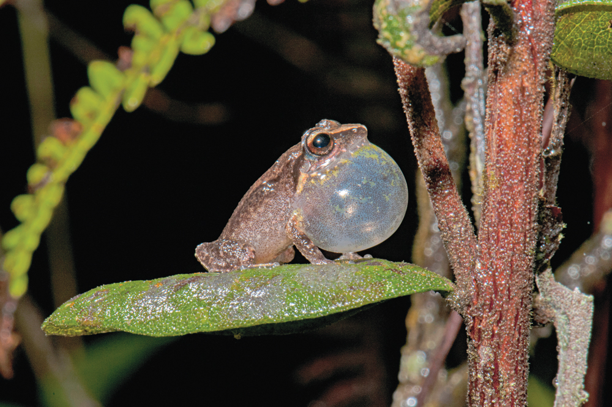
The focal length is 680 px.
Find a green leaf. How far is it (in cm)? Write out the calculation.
Location: (241, 299)
Opposite edges: (45, 320), (449, 281)
Size in the image = √((449 − 45)² + (320 − 281)²) = 406 px
Real size ≈ 4.4 cm
Depth = focal length × real size ÷ size in the image = 680 × 4.4 ÷ 406 = 7.4 cm
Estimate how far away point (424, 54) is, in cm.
6.4
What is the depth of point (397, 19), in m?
0.06
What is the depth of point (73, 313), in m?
0.08
